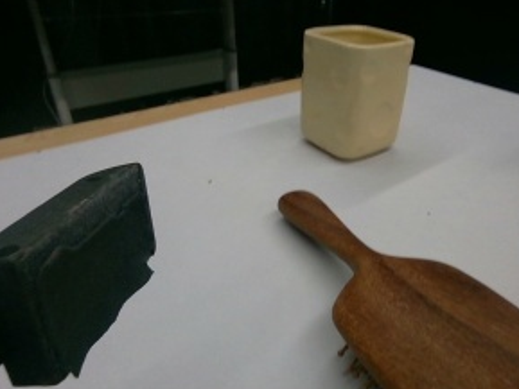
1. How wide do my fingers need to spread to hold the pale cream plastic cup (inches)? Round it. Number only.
4
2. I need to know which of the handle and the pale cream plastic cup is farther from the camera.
pale cream plastic cup
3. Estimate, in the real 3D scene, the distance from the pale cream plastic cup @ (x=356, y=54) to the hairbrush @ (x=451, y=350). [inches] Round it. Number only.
9
